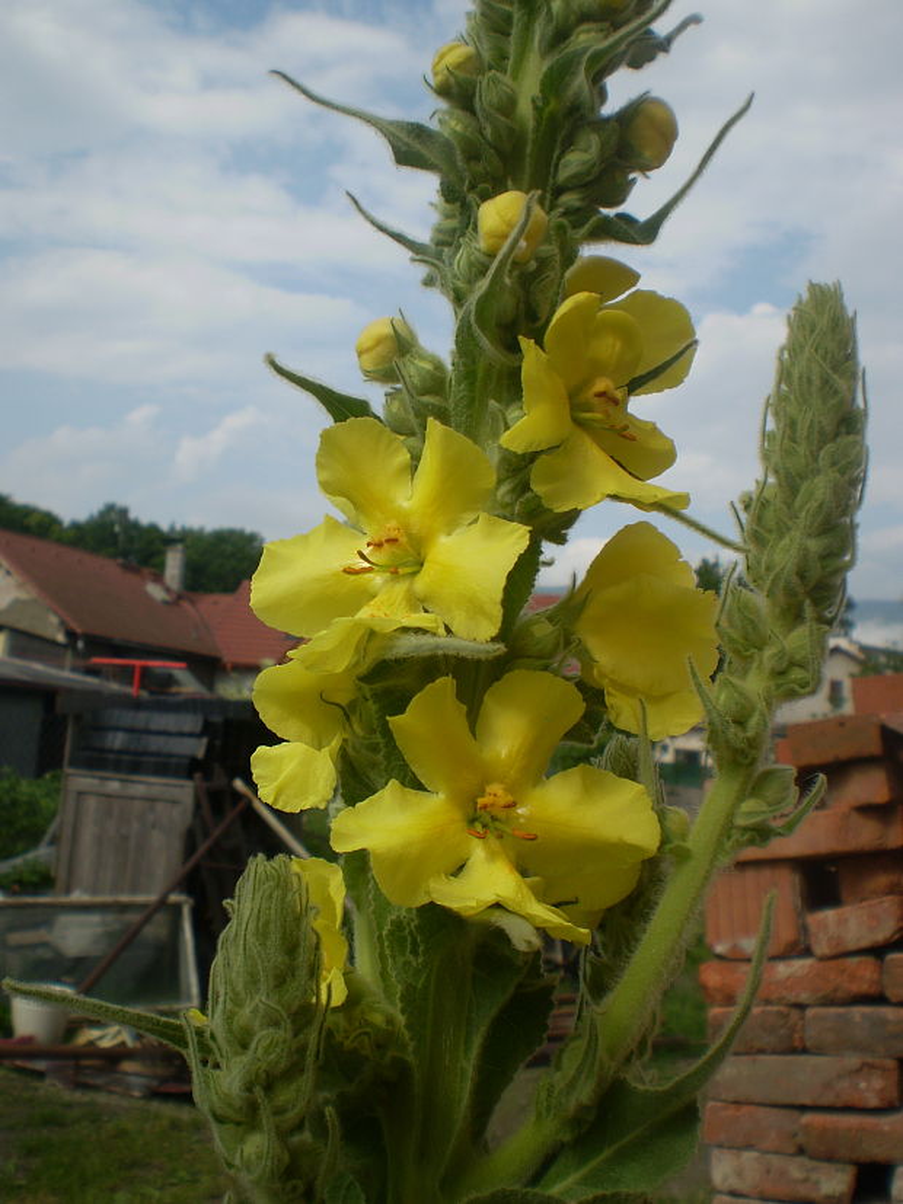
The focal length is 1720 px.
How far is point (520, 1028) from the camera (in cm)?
26.6
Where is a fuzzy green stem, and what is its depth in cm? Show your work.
Position in the image: (631, 987)
Endpoints: (465, 1197), (753, 769)
Span in the image = sqrt((753 - 465)**2 + (1197 - 769)**2) = 516 px
True span ~ 7.6 cm
Distance = focal length * true span / span in the image = 1720 * 7.6 / 516 = 25.3 cm
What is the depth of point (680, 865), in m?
0.254
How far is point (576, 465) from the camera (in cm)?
25.9
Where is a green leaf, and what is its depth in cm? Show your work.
Position in the image: (650, 1117)
Endpoints: (580, 1198), (772, 893)
Span in the image = sqrt((772 - 580)**2 + (1198 - 893)**2) = 360 px
True span ~ 5.3 cm
Distance = focal length * true span / span in the image = 1720 * 5.3 / 360 = 25.3 cm
